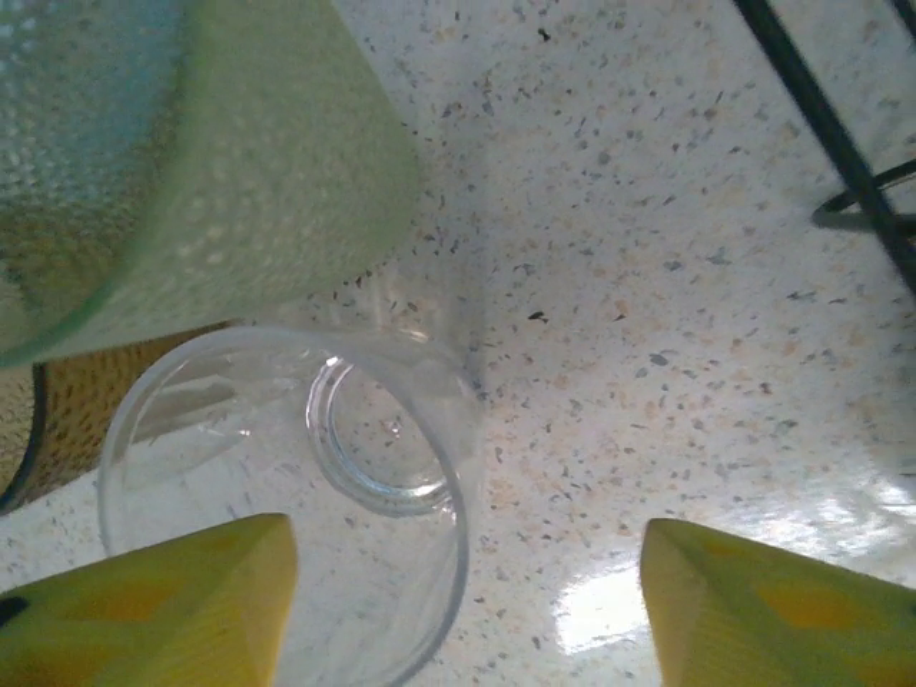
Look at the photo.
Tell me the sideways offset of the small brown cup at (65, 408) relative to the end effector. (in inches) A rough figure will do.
3 inches left.

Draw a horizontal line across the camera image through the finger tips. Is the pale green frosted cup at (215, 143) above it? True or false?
True.

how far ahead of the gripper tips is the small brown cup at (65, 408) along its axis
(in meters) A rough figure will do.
0.02 meters.

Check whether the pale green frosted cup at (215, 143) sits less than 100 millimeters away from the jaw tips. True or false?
True.

